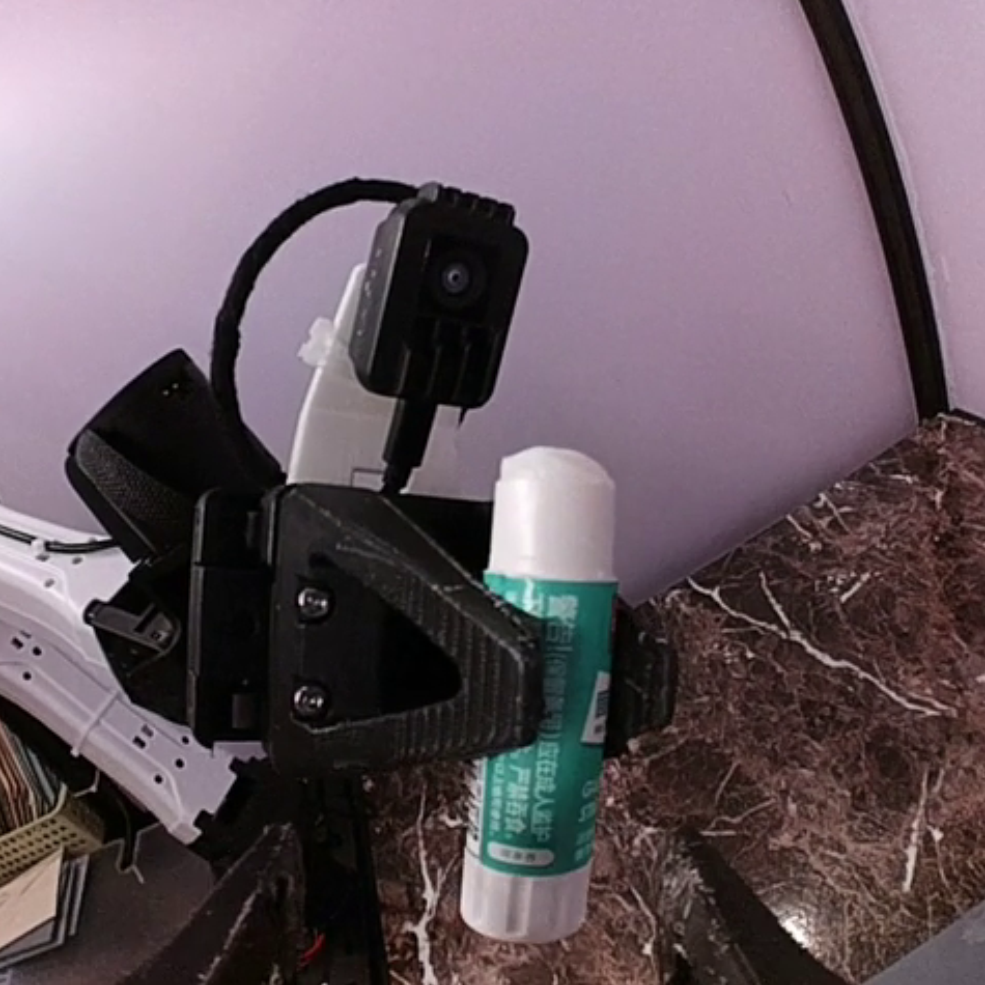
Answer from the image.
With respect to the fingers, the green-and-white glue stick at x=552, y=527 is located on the right.
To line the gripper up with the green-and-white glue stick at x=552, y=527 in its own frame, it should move 0.01 meters right and 0.03 meters up.
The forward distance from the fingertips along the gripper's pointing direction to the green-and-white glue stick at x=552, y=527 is 0.04 meters.
